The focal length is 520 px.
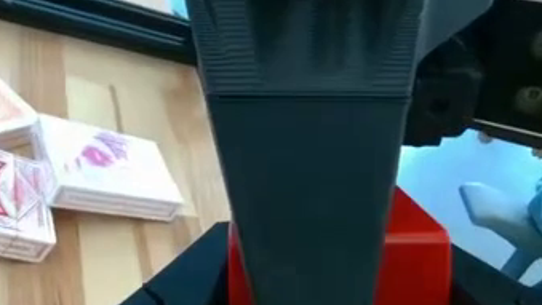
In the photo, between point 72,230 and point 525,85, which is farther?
point 72,230

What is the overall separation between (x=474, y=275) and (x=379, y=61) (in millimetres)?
36

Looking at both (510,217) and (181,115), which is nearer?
(181,115)

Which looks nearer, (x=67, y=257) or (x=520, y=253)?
(x=67, y=257)

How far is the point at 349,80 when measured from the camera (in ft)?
0.237

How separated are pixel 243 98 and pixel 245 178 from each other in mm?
11

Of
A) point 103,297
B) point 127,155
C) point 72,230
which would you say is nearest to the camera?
point 103,297

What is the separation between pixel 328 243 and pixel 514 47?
10.1 centimetres

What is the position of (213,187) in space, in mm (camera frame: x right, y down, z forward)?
(-46, 28, 416)

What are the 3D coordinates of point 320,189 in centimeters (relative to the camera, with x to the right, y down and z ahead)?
(0.6, 0.5, 6.7)

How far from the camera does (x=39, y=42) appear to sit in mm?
464

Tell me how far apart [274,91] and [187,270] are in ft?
0.103

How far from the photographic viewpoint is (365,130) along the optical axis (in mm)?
69

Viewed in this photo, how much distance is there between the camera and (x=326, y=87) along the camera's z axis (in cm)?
7.2

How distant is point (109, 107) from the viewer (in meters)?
0.436

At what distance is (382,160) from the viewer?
0.068 m

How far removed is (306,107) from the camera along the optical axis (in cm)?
7.1

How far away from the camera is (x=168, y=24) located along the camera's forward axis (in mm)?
556

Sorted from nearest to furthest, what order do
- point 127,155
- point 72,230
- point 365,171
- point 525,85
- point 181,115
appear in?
1. point 365,171
2. point 525,85
3. point 72,230
4. point 127,155
5. point 181,115

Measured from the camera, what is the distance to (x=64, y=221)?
1.059 feet

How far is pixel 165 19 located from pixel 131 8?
0.036m

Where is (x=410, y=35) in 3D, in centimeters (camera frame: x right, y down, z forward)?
(2.0, -1.7, 7.5)

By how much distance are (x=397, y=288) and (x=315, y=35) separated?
3.9cm
